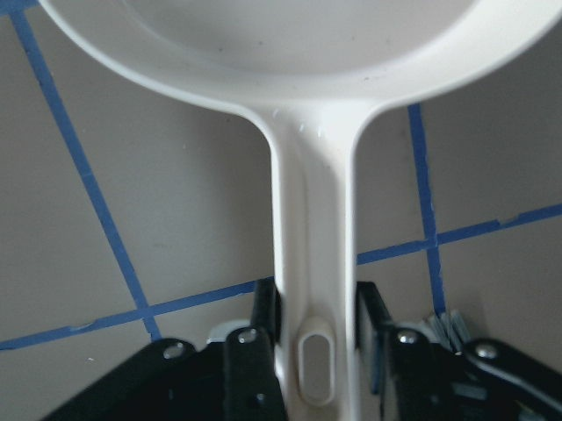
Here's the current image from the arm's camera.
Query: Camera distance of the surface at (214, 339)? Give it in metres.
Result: 0.109
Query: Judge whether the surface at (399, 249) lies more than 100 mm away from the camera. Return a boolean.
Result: true
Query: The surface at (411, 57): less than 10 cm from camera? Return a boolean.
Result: false
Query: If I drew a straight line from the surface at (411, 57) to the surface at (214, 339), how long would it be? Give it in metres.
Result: 0.153
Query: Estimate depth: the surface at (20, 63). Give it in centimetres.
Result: 26.2
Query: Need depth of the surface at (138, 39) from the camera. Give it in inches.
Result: 6.9
